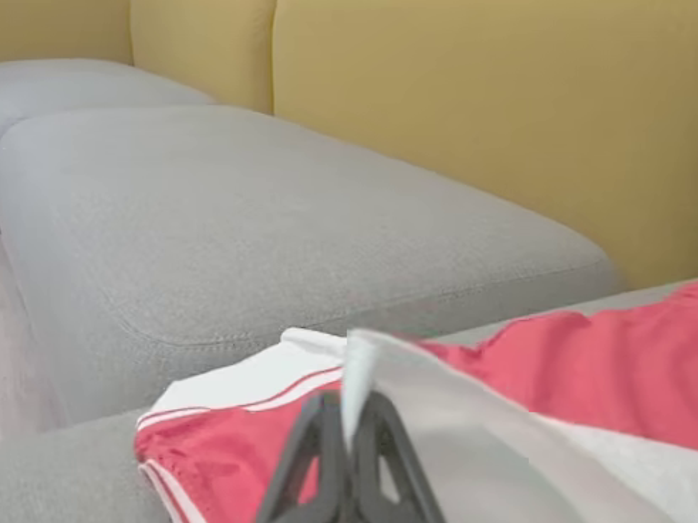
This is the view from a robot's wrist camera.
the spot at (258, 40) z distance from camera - 1.663 meters
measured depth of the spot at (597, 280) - 0.741 meters
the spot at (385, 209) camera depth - 0.803 meters
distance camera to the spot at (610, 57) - 0.824 meters
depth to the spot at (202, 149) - 1.070 meters
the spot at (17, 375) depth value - 1.129 meters
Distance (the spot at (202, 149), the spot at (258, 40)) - 0.681 meters
